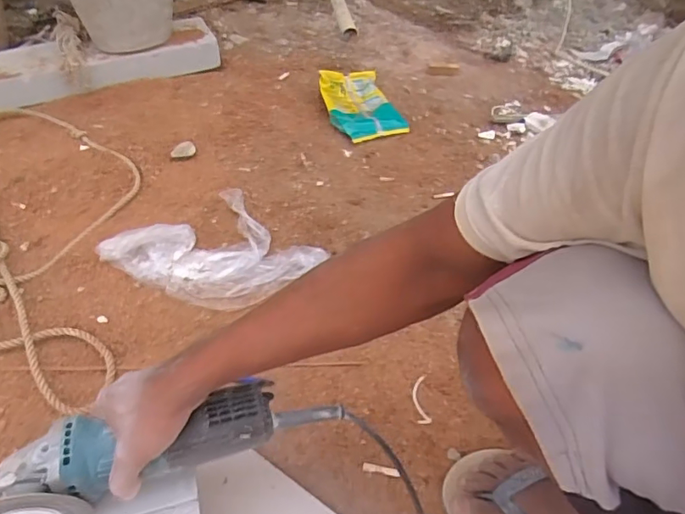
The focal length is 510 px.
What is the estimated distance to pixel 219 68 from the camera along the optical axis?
50.72 inches

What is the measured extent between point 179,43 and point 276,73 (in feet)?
0.861

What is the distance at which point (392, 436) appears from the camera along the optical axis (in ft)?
2.189

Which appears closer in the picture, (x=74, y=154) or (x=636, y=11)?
(x=74, y=154)

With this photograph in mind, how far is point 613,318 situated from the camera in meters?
0.270

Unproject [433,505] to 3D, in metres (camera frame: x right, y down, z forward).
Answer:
(0.102, 0.284, 0.626)

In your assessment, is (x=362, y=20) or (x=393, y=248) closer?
(x=393, y=248)

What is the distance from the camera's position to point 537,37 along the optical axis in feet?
5.356

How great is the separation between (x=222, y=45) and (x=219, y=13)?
219 millimetres

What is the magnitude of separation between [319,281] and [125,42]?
1.072m

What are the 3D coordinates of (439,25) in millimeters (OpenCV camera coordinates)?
(314, -763, 1649)

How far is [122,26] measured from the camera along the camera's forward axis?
1.142 metres

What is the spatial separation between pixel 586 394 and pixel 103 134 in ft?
3.608

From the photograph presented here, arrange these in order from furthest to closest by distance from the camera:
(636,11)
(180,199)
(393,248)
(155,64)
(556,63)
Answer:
(636,11)
(556,63)
(155,64)
(180,199)
(393,248)

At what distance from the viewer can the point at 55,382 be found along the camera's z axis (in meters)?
0.678

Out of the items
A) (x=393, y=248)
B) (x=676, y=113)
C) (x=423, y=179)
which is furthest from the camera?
(x=423, y=179)

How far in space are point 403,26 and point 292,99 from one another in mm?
582

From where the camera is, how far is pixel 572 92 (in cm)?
142.5

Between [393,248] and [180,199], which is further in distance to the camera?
[180,199]

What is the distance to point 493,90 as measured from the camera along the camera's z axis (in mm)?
1361

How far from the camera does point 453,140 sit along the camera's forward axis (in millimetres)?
1156

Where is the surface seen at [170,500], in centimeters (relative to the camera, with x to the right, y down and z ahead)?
(-16.2, 22.6, 47.8)

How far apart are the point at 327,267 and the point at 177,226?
522 mm
